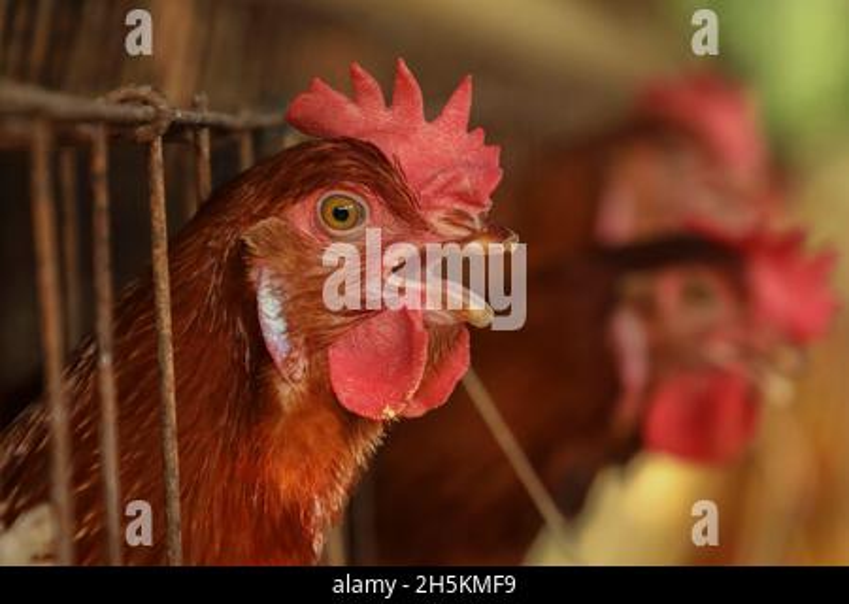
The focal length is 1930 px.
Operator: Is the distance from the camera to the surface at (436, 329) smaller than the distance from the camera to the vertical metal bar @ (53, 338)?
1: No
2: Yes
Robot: 1
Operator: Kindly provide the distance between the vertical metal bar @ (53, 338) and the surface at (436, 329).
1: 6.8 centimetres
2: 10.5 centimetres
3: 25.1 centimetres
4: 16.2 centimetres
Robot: 4
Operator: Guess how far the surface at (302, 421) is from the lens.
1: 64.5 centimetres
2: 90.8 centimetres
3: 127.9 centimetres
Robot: 1
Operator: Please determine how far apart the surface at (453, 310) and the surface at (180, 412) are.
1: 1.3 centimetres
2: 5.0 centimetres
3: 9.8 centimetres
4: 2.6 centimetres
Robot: 3
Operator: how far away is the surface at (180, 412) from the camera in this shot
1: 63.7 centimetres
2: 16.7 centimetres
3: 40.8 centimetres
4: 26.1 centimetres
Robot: 1
